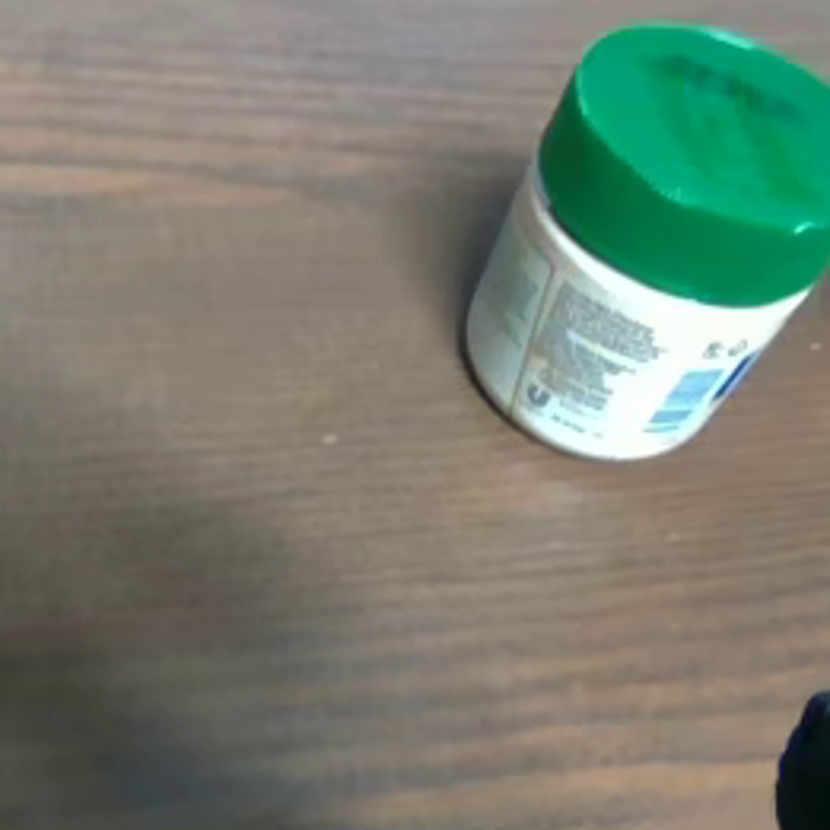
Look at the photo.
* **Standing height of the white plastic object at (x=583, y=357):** 2.2 inches
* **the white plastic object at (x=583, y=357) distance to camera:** 9.0 inches
